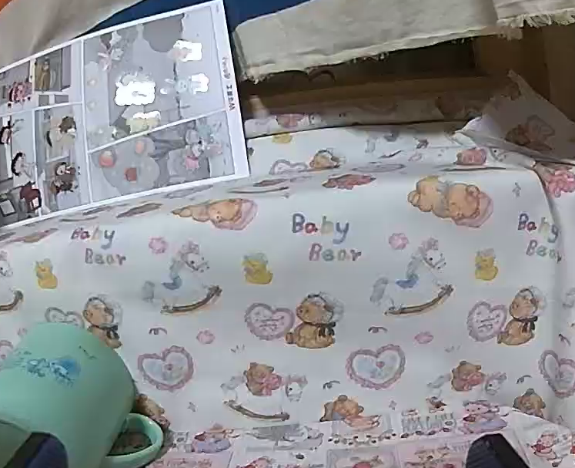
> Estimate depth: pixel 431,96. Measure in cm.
Along the camera's viewing axis, pixel 431,96 is 37.1 cm out.
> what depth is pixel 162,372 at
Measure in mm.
Pixel 162,372 is at a depth of 285 mm.
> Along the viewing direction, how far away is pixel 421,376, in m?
The distance between the lens and pixel 421,376 is 0.281 m.
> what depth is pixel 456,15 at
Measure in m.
The z-distance from the camera to pixel 456,15 is 0.254 m.
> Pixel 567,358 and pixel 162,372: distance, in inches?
Measured point to point, pixel 567,358 and pixel 162,372 are 10.2 in apart.
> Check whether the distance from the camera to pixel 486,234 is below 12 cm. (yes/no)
no
